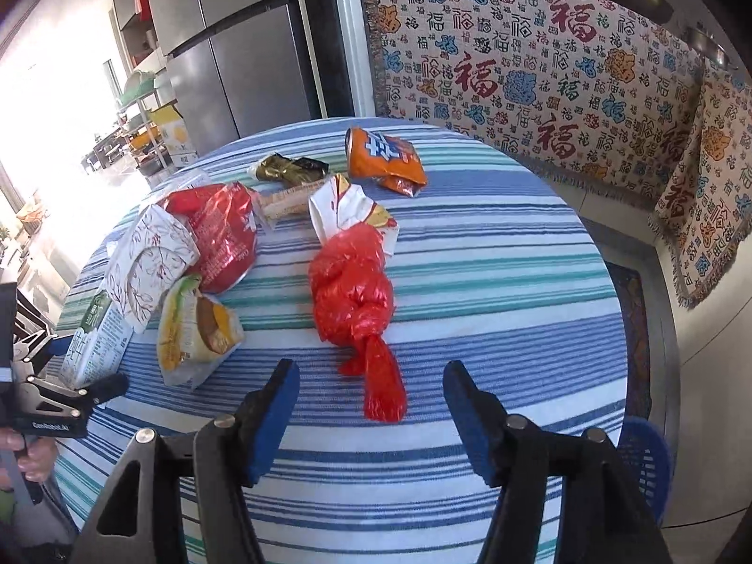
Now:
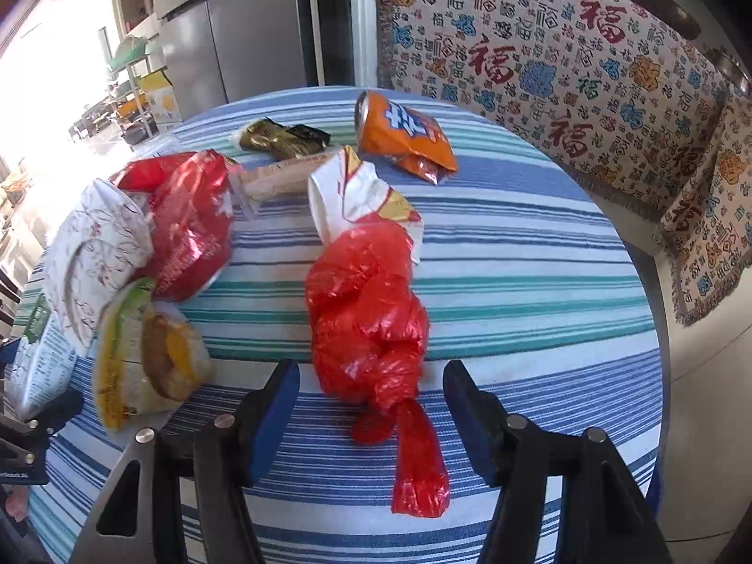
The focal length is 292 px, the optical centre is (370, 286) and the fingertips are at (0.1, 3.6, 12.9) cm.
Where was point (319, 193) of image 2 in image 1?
[317, 209]
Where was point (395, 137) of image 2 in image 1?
[374, 163]
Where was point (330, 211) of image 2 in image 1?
[326, 222]
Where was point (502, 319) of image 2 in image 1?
[462, 291]
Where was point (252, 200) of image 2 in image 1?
[270, 219]
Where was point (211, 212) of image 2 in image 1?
[240, 228]
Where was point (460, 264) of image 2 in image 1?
[428, 255]
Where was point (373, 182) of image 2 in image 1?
[361, 199]
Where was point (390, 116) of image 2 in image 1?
[369, 146]
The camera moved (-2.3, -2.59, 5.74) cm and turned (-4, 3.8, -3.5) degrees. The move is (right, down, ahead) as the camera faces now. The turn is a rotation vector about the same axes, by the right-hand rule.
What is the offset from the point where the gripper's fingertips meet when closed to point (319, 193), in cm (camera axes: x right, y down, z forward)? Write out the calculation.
Match in image 1: (317, 209)
Lens distortion: small
With the camera's turn undone = (317, 209) rotated by (4, -3.8, 3.5) degrees = (301, 182)
Disparity in x = 301 − 319 = -18 px
Pixels from centre = 301 − 370 = -69 px
Depth = (focal length × move right − pixels from centre × move ahead) ÷ disparity = (292 × (-2.3) − (-69) × 5.74) ÷ (-18) = (-671.6 − (-396.06)) ÷ (-18) = -275.54 ÷ (-18) = 15.3 cm
Right of the camera ≈ -2.8 cm
Down from the camera ≈ -5.1 cm
Offset = (right, down, depth) − fingertips = (-2.8, -5.1, 15.3) − (0.1, 3.6, 12.9) = (-2.9, -8.7, 2.4) cm
Between the fingers? no
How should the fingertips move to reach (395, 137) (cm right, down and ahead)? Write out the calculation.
Match in image 1: (374, 163)
Lens distortion: significant, but it mostly cancels in the depth
With the camera's turn undone = (374, 163) rotated by (4, -3.8, 3.5) degrees = (363, 138)
Disparity in x = 363 − 395 = -32 px
Pixels from centre = 363 − 370 = -7 px
Depth = (focal length × move right − pixels from centre × move ahead) ÷ disparity = (292 × (-2.3) − (-7) × 5.74) ÷ (-32) = (-671.6 − (-40.18)) ÷ (-32) = -631.42 ÷ (-32) = 19.7 cm
Right of the camera ≈ 1.9 cm
Down from the camera ≈ -11.1 cm
Offset = (right, down, depth) − fingertips = (1.9, -11.1, 19.7) − (0.1, 3.6, 12.9) = (1.8, -14.7, 6.8) cm
Between the fingers? no
